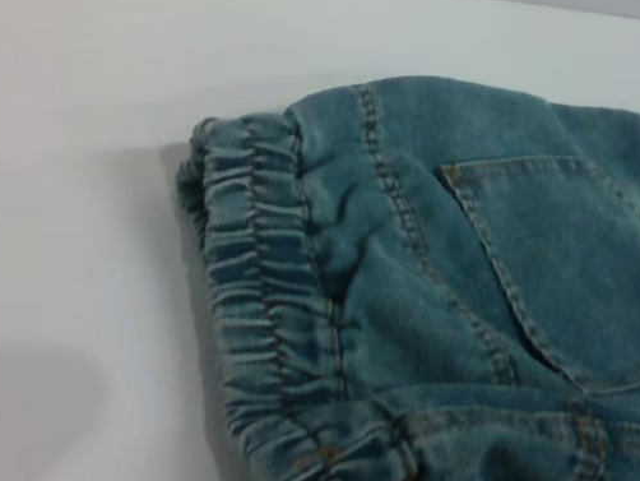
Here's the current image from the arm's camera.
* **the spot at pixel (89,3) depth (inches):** 12.8
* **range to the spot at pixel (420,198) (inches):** 13.4
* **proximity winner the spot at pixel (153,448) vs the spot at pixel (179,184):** spot at pixel (153,448)
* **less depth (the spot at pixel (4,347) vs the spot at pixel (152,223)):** spot at pixel (4,347)
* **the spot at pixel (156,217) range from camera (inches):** 11.5
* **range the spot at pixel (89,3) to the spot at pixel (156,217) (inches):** 4.0
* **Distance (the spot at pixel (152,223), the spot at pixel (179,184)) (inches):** 0.8
